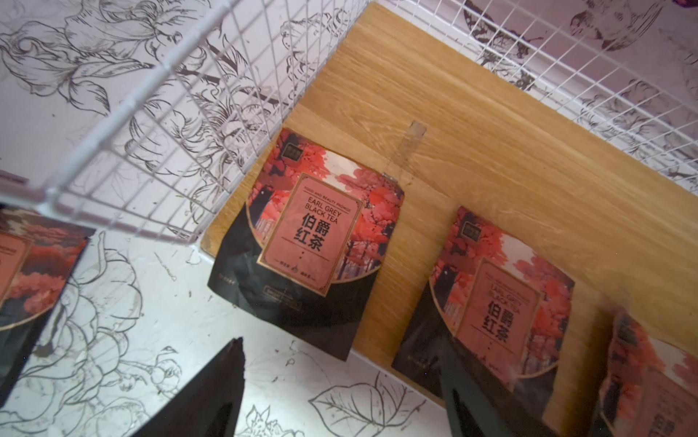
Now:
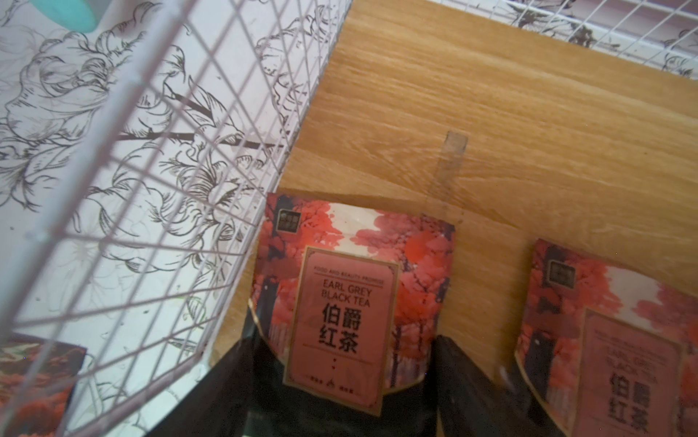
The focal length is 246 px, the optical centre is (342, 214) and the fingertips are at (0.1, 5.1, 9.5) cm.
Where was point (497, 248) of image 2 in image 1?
[431, 207]
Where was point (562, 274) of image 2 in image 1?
[471, 231]
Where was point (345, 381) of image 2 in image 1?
[306, 269]
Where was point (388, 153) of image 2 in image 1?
[367, 125]
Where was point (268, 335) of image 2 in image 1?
[255, 225]
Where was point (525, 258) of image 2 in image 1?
[449, 218]
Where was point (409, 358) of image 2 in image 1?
[354, 263]
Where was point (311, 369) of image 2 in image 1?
[282, 256]
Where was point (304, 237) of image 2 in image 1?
[302, 166]
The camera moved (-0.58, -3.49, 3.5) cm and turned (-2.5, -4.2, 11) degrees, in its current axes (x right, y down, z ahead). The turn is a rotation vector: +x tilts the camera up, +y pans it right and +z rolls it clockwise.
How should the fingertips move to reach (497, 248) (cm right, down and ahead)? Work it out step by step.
Same point in image 1: (431, 207)
Lens distortion: small
With the camera's turn undone = (431, 207) rotated by (2.5, 4.2, -11) degrees = (448, 177)
Disparity in y = 177 - 248 = -71 px
Pixels from centre = 177 - 214 = -37 px
Depth = (focal length × move down - pixels from centre × move ahead) / disparity = (246 × (-3.49) - (-37) × 3.5) / (-71) = (-858.54 - (-129.5)) / (-71) = -729.04 / (-71) = 10.3 cm
Right of the camera = (x - centre x) × depth / focal length = (497 - 342) × 10.3 / 246 = 6.5 cm
Down from the camera = (y - centre y) × depth / focal length = (248 - 214) × 10.3 / 246 = 1.4 cm
From the fingertips = (right, down, depth) - fingertips = (6.5, 1.4, 10.3) - (0.1, 5.1, 9.5) = (6.4, -3.7, 0.8) cm
Between the fingers? no
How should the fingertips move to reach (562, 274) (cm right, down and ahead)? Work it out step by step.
Same point in image 1: (471, 231)
Lens distortion: small
With the camera's turn undone = (471, 231) rotated by (2.5, 4.2, -11) degrees = (495, 193)
Disparity in y = 193 - 274 = -81 px
Pixels from centre = 193 - 214 = -21 px
Depth = (focal length × move down - pixels from centre × move ahead) / disparity = (246 × (-3.49) - (-21) × 3.5) / (-81) = (-858.54 - (-73.5)) / (-81) = -785.04 / (-81) = 9.7 cm
Right of the camera ≈ 8.7 cm
Down from the camera ≈ 2.2 cm
From the fingertips = (right, down, depth) - fingertips = (8.7, 2.2, 9.7) - (0.1, 5.1, 9.5) = (8.6, -2.9, 0.2) cm
Between the fingers? no
